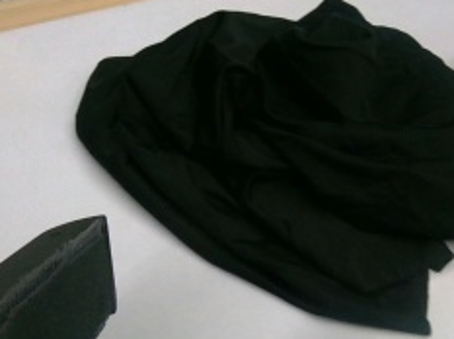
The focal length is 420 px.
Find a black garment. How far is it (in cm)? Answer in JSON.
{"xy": [295, 137], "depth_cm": 21.3}
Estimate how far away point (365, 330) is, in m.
0.19
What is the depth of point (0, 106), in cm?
25.1
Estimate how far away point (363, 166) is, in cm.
20.4
